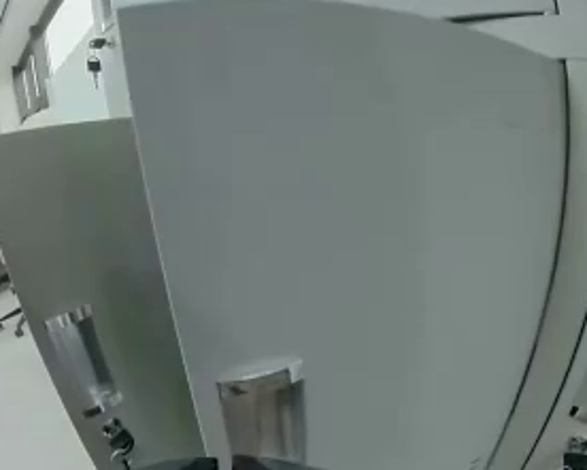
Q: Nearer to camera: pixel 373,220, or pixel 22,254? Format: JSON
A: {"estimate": "pixel 373,220"}
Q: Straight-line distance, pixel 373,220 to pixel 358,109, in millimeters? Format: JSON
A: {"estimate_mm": 46}
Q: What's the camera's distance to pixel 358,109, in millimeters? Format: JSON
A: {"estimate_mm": 131}
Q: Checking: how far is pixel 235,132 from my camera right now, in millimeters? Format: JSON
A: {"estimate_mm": 113}
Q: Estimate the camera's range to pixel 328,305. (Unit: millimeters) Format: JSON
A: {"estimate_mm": 141}
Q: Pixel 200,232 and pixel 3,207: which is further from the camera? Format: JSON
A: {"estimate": "pixel 3,207"}
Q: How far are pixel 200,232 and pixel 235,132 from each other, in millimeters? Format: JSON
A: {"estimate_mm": 38}
